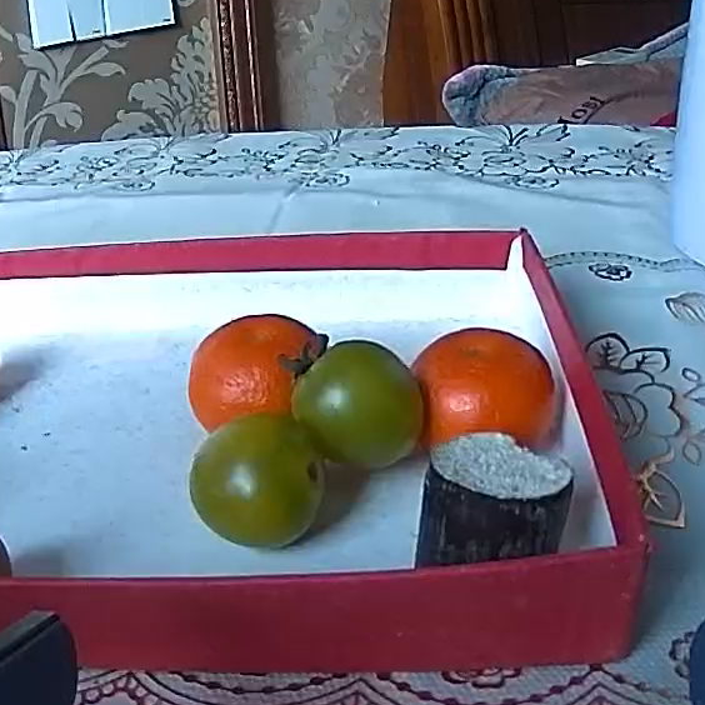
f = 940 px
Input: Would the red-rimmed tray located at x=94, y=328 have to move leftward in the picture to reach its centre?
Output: no
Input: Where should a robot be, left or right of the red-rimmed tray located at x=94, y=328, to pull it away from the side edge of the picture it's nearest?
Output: right
